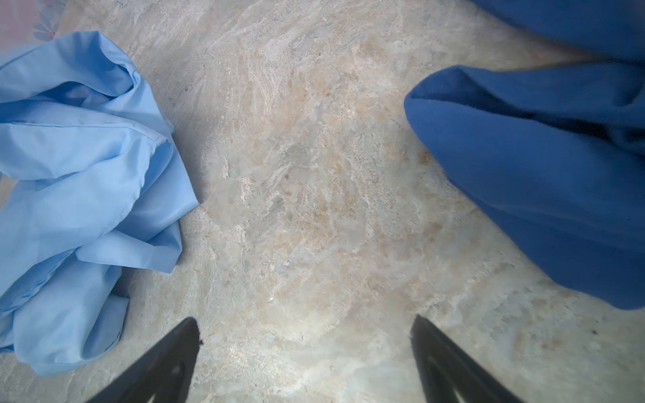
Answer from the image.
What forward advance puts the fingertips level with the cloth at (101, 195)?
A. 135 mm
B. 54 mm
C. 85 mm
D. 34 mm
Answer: A
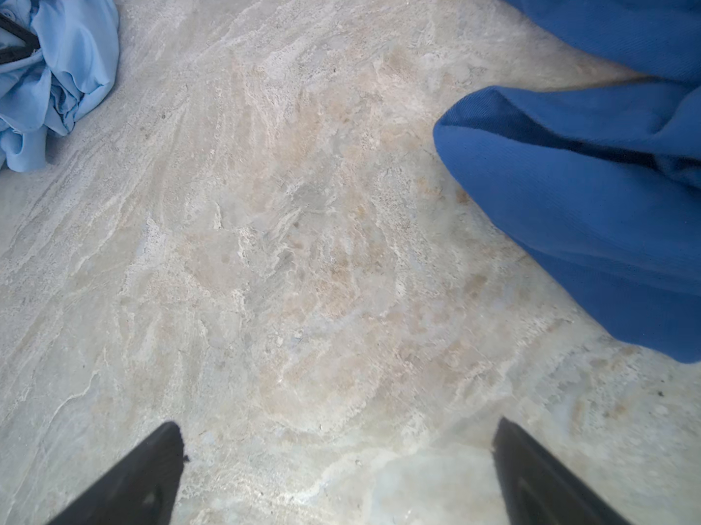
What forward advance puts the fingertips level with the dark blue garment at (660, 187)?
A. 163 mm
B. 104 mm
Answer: B
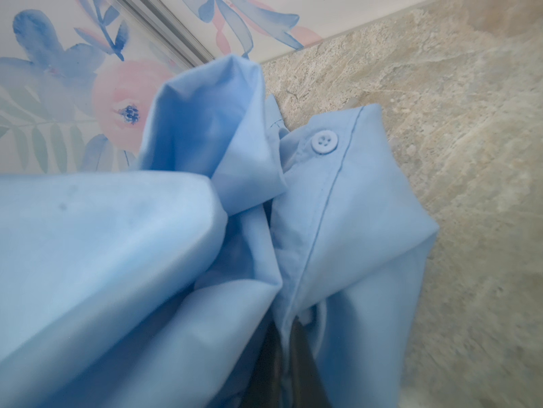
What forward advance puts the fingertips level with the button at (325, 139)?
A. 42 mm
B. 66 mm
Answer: A
